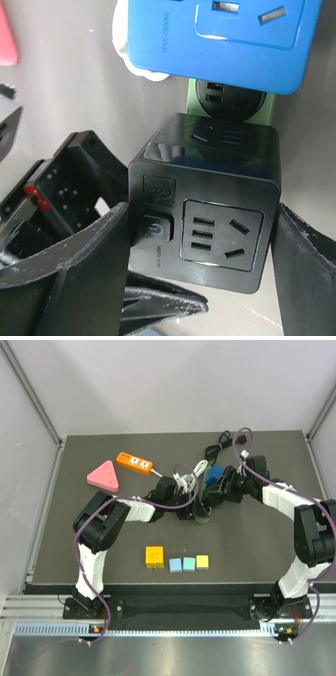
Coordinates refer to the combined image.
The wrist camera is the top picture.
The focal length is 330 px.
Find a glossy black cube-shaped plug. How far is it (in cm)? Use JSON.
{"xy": [207, 205], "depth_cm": 11.8}
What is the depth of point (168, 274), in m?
0.137
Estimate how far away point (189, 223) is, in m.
0.123
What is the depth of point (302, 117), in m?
0.185
